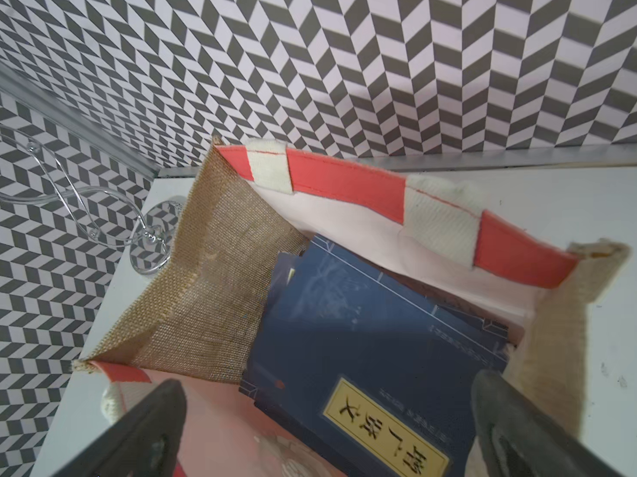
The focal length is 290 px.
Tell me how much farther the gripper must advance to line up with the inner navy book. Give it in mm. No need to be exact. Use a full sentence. To be level with the inner navy book, the gripper must still advance 103 mm.
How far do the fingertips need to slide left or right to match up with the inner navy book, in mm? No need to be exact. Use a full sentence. In the left-right direction, the inner navy book is displaced from the claw by 58 mm to the right.
